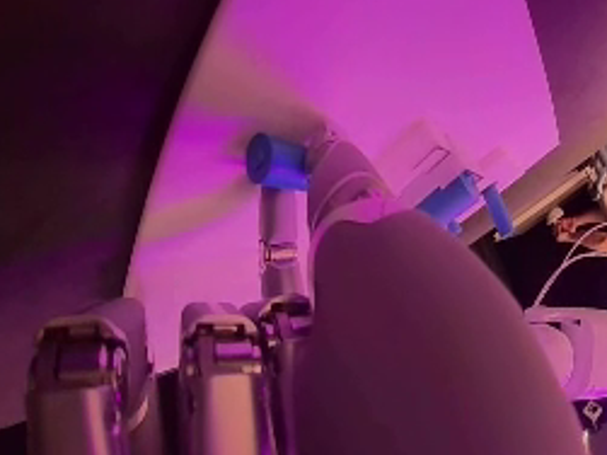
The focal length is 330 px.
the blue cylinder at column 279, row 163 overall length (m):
0.02
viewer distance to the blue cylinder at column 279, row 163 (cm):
11
